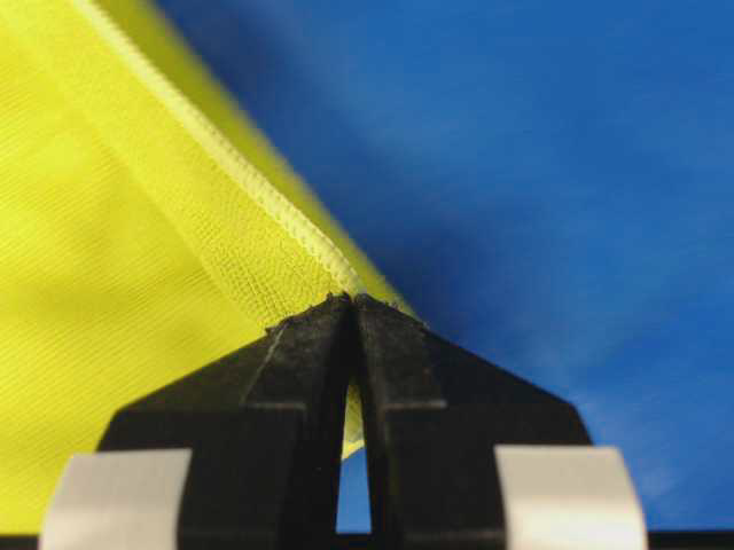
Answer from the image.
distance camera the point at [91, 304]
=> 21.0 cm
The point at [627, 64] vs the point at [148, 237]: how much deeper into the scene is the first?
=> 3.4 cm
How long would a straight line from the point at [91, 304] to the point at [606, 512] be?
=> 17.3 cm
